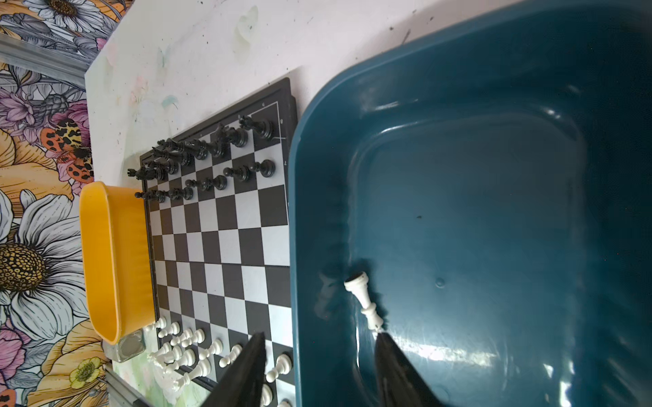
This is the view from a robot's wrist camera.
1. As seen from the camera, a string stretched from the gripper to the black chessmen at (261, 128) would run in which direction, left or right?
left
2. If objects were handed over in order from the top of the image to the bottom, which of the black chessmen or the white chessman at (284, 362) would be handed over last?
the white chessman
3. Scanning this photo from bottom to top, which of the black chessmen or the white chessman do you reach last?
the black chessmen
